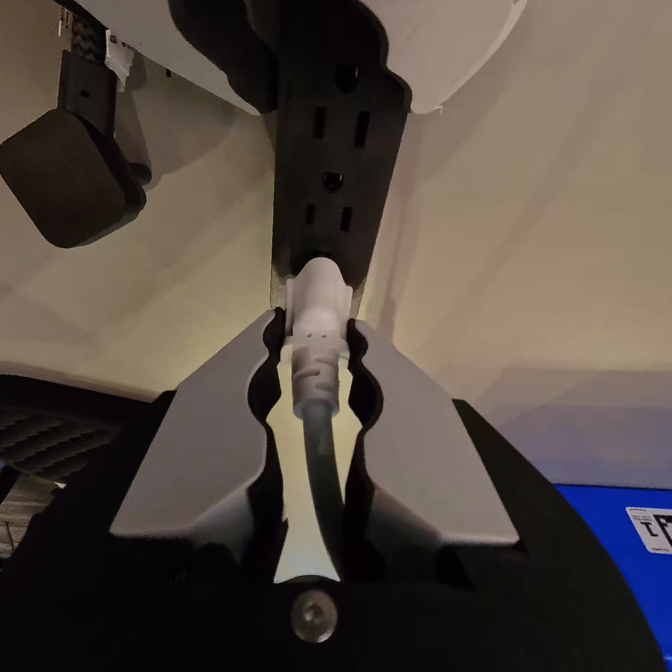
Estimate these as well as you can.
distance from the point at 556,427 to the white plug at 317,306: 199 mm
the white plug at 317,306 camera distance: 127 mm
foreground pick, the point at 556,427 vs the point at 387,88: The point at 387,88
range the point at 5,229 to the point at 563,454: 347 mm
measured distance the point at 145,362 to the point at 348,352: 162 mm
further back: the point at 348,352 or the point at 563,454: The point at 563,454
